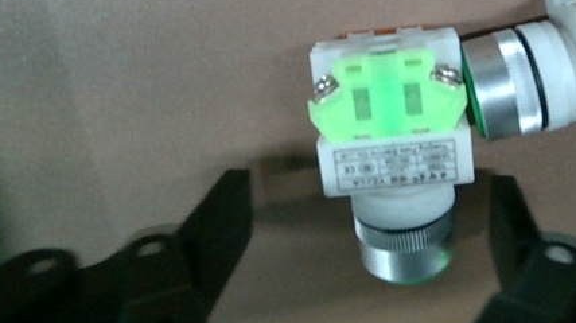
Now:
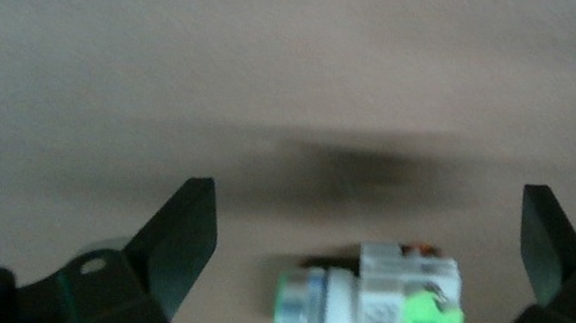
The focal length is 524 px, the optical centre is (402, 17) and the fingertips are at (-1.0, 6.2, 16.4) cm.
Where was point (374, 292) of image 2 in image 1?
out of view
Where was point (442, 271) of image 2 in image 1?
out of view
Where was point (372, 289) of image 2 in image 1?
out of view
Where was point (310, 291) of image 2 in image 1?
[508, 49]
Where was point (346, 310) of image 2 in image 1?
[563, 54]
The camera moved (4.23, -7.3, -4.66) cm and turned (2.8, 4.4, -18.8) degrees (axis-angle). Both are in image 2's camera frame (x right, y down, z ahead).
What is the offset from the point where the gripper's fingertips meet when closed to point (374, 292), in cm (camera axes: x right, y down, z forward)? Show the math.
Same point in image 1: out of view, so can't triangulate
Estimated depth ≈ 17.0 cm
Right of the camera = (x − centre x) × depth / focal length = (374 − 402) × 17.0 / 524 = -0.9 cm
Down from the camera = (y − centre y) × depth / focal length = (292 − 17) × 17.0 / 524 = 8.9 cm
Offset = (right, down, depth) − fingertips = (-0.9, 8.9, 17.0) − (-1.0, 6.2, 16.4) = (0.1, 2.7, 0.6) cm
Between the fingers? no
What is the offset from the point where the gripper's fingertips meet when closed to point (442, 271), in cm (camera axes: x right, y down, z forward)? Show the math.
Same point in image 1: out of view, so can't triangulate
Estimated depth ≈ 18.2 cm
Right of the camera = (x − centre x) × depth / focal length = (442 − 402) × 18.2 / 524 = 1.4 cm
Down from the camera = (y − centre y) × depth / focal length = (271 − 17) × 18.2 / 524 = 8.8 cm
Offset = (right, down, depth) − fingertips = (1.4, 8.8, 18.2) − (-1.0, 6.2, 16.4) = (2.4, 2.6, 1.8) cm
Between the fingers? no
